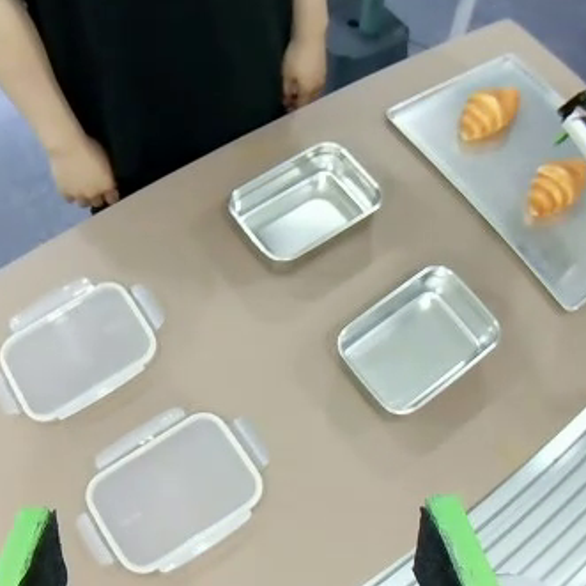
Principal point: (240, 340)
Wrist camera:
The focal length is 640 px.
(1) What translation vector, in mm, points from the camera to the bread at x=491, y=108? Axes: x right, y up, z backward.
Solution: 382, 353, -885
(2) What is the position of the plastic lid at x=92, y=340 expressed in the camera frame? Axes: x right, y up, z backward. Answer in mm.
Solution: -185, 0, -793
